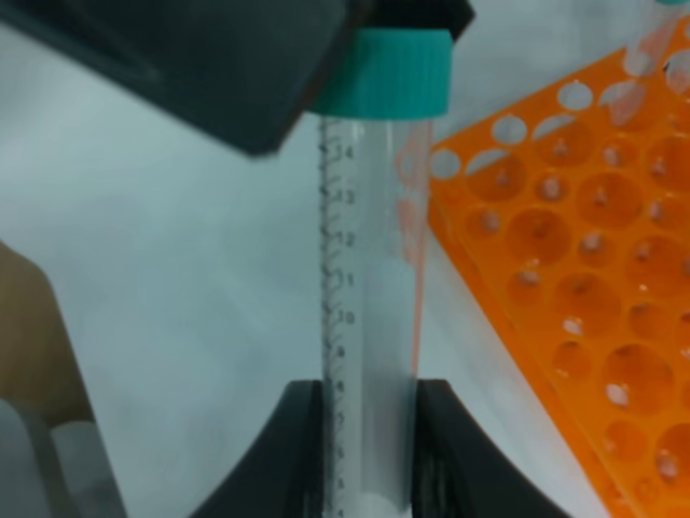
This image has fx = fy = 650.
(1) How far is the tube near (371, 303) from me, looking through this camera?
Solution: ~3.8 inches
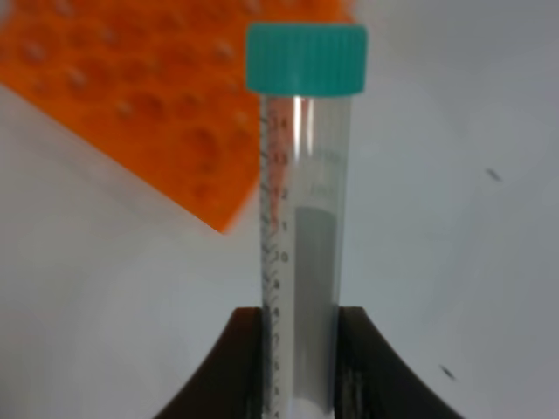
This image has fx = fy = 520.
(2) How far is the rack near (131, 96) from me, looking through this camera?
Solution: ~12.0 inches
